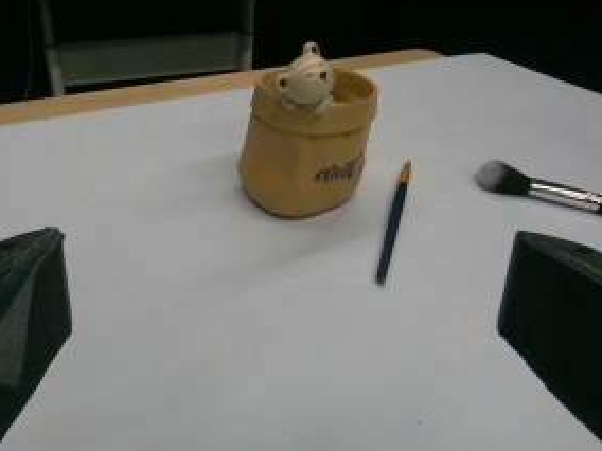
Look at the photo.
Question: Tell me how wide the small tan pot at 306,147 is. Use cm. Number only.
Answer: 7.5

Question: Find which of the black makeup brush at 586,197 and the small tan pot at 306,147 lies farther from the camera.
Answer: black makeup brush

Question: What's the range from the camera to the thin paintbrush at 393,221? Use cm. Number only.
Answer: 30.0

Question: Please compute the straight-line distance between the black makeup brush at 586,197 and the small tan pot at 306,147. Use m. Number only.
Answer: 0.216

